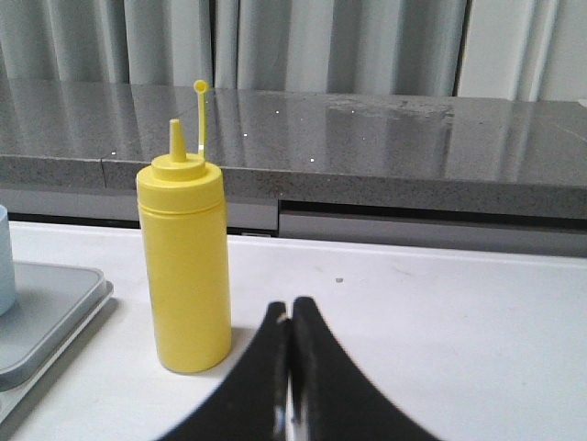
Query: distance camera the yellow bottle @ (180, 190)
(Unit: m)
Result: It's about 0.295 m away.
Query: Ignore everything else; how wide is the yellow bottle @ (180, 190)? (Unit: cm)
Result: 5.7 cm, roughly.
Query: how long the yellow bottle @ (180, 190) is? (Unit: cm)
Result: Estimated 19.5 cm.
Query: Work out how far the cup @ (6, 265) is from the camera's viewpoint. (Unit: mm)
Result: Roughly 356 mm from the viewpoint.
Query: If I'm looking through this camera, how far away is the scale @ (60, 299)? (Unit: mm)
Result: Roughly 388 mm.
